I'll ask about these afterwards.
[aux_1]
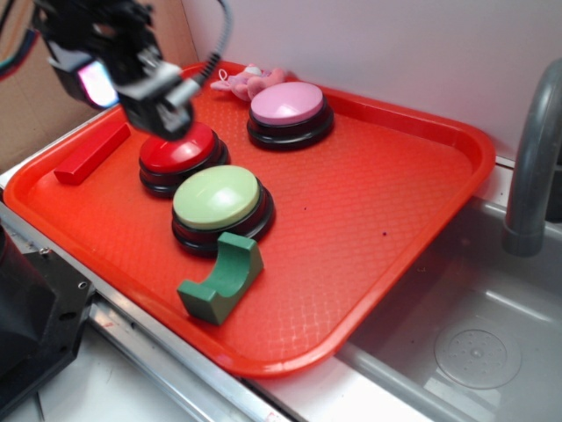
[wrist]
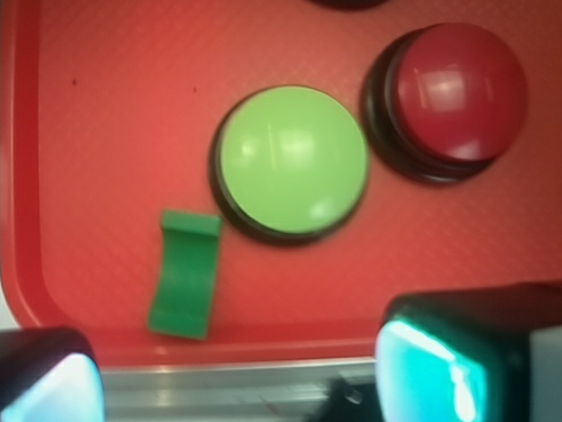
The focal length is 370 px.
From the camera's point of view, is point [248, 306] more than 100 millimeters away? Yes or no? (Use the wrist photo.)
yes
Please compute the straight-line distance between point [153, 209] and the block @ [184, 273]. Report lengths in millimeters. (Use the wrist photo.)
47
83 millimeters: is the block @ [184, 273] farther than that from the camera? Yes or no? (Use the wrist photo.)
yes
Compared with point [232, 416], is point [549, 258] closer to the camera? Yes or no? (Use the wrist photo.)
no
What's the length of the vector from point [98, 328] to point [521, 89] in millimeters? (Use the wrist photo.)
280
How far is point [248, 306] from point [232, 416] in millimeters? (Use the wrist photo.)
64
